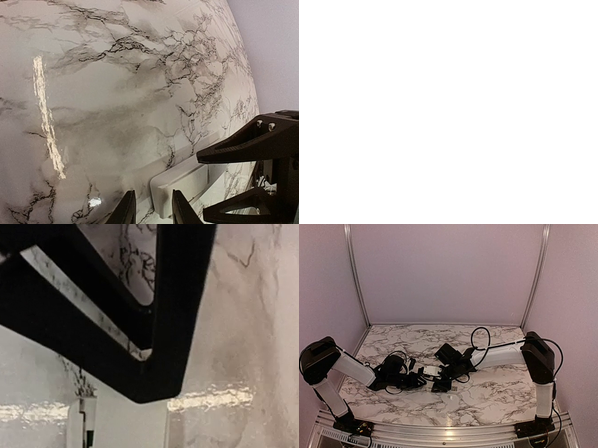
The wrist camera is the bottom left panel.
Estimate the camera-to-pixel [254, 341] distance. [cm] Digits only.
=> 13.6
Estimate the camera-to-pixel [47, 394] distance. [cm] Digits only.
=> 11.8
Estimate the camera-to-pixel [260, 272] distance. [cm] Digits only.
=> 14.2
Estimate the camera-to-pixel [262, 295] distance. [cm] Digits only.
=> 14.0
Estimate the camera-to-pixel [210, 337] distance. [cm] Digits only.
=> 13.2
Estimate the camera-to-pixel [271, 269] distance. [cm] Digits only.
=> 14.3
